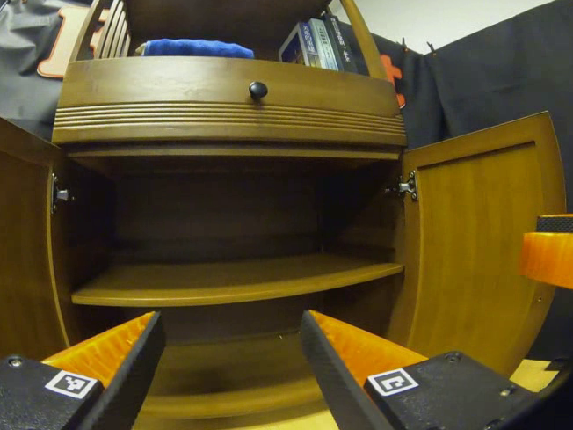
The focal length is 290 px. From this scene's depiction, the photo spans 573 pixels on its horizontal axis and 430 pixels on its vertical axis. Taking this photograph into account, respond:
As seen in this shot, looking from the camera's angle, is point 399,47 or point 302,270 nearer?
point 302,270

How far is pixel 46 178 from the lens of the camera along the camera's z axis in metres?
0.24

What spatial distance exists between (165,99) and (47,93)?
50.9 centimetres

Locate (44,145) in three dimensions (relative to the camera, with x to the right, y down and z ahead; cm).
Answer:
(-27.0, -8.5, 22.1)

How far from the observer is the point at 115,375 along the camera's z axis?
7.5 centimetres

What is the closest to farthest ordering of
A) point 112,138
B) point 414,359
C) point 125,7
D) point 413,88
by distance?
point 414,359, point 112,138, point 125,7, point 413,88

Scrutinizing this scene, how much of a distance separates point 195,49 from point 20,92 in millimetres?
529

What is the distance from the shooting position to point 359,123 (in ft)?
1.31

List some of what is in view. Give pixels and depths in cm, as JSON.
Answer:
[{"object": "shoe cabinet", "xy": [232, 105], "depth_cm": 33.3}]

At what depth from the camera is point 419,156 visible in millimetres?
397

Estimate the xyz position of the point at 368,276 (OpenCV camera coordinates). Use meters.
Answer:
(0.132, 0.110, 0.422)

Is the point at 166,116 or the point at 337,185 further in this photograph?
the point at 337,185

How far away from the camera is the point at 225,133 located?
1.079ft

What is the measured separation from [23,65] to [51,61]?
88 mm

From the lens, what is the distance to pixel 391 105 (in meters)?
0.42

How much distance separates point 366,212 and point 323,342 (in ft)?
1.47

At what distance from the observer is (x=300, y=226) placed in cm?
68.9

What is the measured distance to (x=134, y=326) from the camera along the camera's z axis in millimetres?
120
